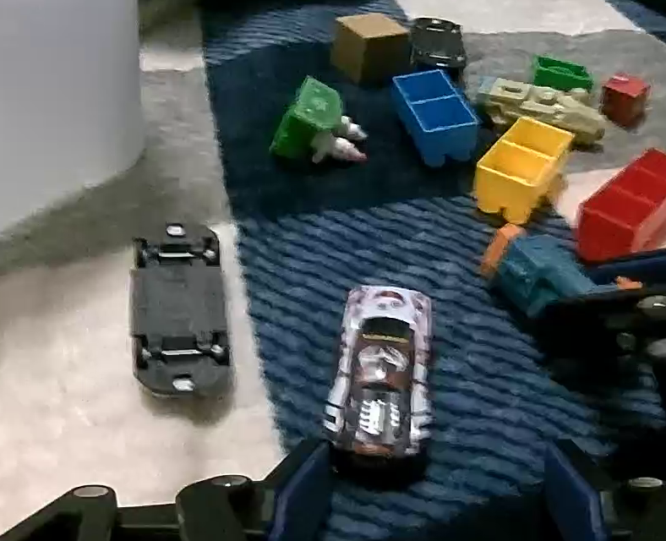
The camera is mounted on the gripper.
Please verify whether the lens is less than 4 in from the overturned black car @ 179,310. nope
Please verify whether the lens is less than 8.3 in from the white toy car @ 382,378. yep
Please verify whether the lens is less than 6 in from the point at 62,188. nope
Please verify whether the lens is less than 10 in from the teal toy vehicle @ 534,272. yep
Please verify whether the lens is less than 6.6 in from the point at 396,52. nope
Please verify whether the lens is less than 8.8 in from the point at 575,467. yep
